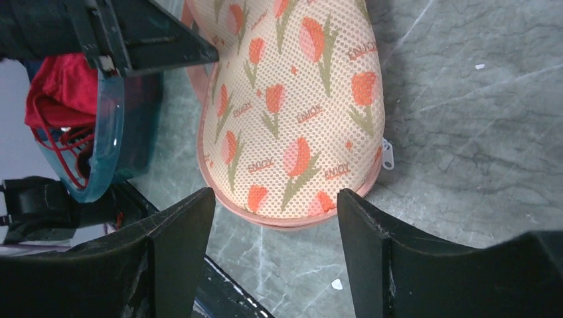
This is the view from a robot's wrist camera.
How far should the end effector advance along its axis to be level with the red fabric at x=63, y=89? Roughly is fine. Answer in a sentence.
It's 21 cm.

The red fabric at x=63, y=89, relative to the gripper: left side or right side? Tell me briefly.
Hmm, left.

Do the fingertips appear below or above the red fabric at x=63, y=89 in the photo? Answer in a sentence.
In the photo, the fingertips are below the red fabric at x=63, y=89.

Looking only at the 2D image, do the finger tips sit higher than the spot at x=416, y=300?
Yes.

